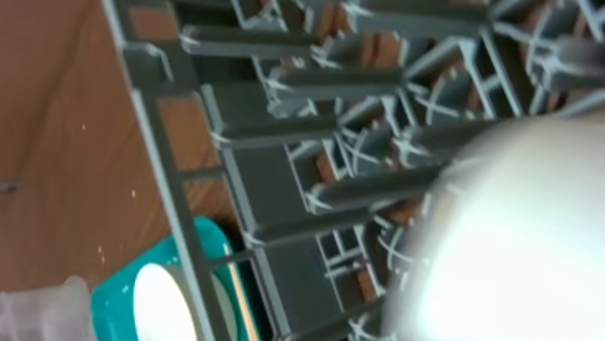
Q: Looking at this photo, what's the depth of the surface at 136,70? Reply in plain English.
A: From the lens, the surface at 136,70 is about 12.4 inches away.
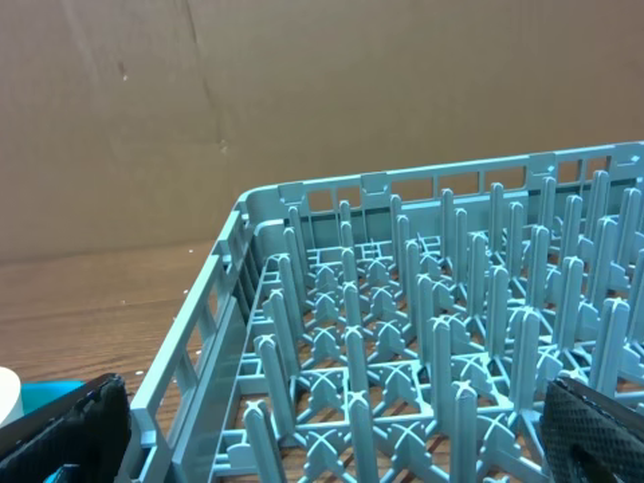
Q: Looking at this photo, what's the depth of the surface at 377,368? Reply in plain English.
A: From the lens, the surface at 377,368 is about 13.4 inches away.
